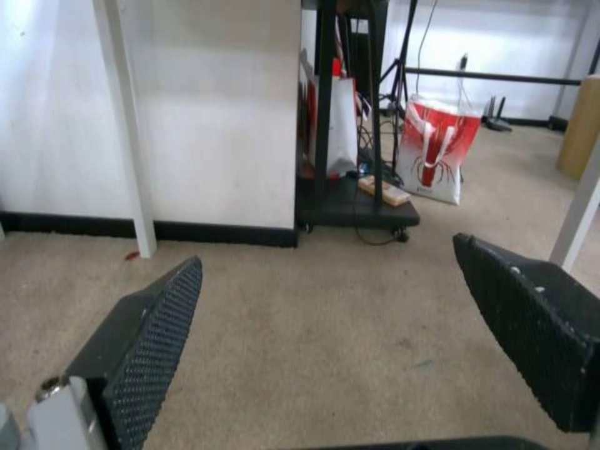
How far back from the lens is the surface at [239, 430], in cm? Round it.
About 50 cm.

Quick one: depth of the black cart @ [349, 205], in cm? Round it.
About 102 cm.

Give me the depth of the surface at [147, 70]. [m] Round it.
About 0.77 m.

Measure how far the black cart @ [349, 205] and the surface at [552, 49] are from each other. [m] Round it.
About 2.84 m.

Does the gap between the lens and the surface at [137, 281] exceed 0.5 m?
Yes.

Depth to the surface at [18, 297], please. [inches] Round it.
About 28 in.

